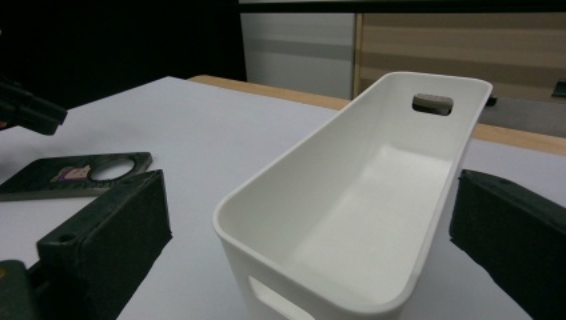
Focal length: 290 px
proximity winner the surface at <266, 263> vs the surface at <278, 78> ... the surface at <266, 263>
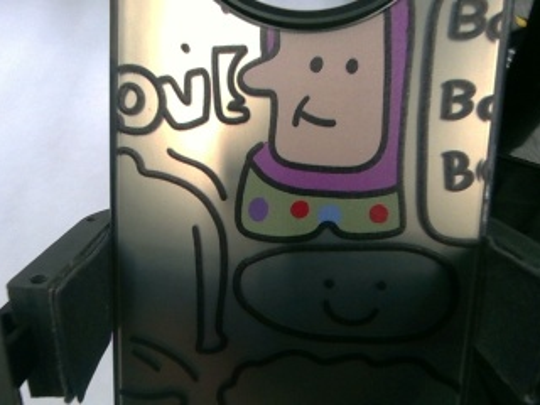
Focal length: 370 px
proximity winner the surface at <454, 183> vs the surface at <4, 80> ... the surface at <454, 183>
